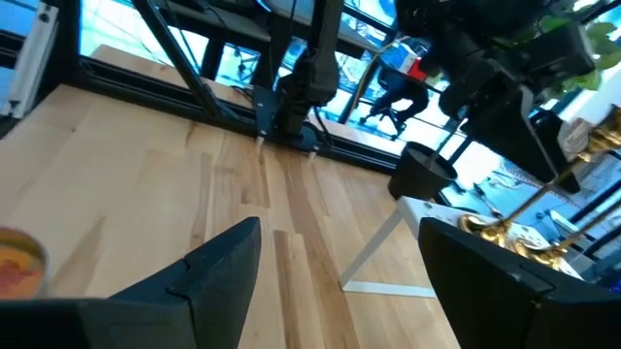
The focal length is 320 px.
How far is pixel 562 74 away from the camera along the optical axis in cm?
29.7

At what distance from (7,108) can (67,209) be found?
6.94 inches

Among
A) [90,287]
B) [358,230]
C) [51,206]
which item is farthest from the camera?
[358,230]

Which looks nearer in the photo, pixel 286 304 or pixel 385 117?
pixel 286 304

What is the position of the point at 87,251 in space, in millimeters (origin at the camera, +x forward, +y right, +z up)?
(296, -218, -72)

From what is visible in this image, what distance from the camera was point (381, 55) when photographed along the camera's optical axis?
2347mm

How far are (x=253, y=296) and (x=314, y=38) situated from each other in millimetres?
409

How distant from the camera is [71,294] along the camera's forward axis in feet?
0.863

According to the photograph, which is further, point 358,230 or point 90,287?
point 358,230

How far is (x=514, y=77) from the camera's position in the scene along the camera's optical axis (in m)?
0.254

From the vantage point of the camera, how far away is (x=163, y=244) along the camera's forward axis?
33.7 centimetres

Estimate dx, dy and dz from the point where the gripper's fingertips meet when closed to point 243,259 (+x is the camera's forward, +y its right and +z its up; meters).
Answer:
(-0.023, -0.031, -0.004)

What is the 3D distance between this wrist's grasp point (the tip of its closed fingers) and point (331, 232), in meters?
0.374

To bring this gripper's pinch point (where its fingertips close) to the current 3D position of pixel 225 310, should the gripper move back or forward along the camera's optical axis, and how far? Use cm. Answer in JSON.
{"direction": "back", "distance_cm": 3.5}

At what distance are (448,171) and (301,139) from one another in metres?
0.307

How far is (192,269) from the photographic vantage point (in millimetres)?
68

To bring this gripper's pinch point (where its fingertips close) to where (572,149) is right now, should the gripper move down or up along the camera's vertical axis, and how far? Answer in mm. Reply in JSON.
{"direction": "up", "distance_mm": 42}

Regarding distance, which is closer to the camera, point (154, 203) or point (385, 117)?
point (154, 203)

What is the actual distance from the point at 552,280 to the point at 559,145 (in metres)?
0.307

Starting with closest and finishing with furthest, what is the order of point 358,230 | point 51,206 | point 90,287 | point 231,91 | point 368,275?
point 90,287 < point 51,206 < point 368,275 < point 358,230 < point 231,91

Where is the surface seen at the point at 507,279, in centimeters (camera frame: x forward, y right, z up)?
(6.5, 4.0, -2.2)

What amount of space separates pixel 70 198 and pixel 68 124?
13.7 centimetres

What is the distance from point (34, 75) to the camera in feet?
1.291

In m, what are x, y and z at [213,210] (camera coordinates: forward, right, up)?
(0.406, -0.133, -0.046)

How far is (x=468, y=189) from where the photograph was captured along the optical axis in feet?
10.575

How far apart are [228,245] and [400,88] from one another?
2945 millimetres

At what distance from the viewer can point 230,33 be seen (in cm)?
86.9
